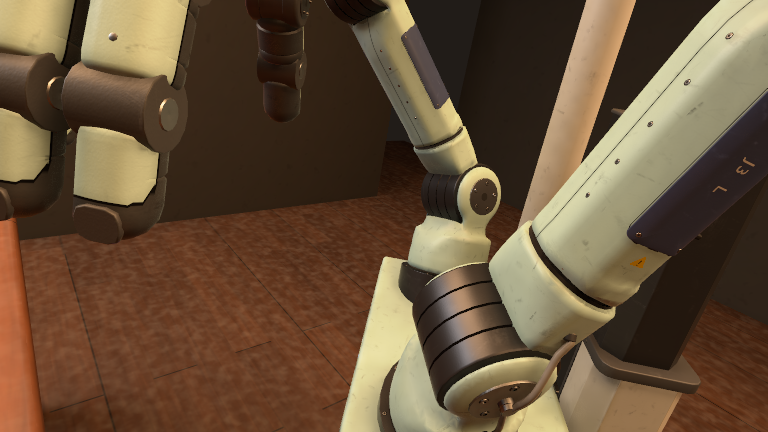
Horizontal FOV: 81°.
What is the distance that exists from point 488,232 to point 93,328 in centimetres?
269.5

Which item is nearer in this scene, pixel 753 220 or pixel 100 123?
pixel 100 123

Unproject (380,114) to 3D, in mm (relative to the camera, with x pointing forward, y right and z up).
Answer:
(3616, -28, 819)

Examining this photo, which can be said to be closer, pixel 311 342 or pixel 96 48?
pixel 96 48

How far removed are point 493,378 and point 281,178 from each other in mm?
3055

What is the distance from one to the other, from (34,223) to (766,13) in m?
3.038

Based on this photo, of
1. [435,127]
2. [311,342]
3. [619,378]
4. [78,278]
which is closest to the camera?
[619,378]

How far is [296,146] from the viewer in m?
3.251

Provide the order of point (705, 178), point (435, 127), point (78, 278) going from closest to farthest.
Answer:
point (705, 178)
point (435, 127)
point (78, 278)

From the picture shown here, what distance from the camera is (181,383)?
1.706 metres

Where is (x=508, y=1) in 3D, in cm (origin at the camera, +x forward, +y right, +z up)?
(405.5, 112.6, 194.1)

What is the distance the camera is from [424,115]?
743 mm

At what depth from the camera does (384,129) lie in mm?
3704

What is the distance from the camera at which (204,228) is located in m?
2.884

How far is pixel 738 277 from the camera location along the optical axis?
2.989 m

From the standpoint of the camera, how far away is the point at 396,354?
66.9 centimetres

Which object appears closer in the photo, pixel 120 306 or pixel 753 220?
pixel 120 306

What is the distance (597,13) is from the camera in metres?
0.508

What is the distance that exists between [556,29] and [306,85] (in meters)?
2.177

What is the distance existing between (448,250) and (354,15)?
1.356 ft

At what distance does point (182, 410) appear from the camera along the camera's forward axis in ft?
5.235

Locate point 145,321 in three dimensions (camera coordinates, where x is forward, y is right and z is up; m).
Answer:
(1.991, -1.059, -0.469)

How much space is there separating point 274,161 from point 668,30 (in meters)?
2.906
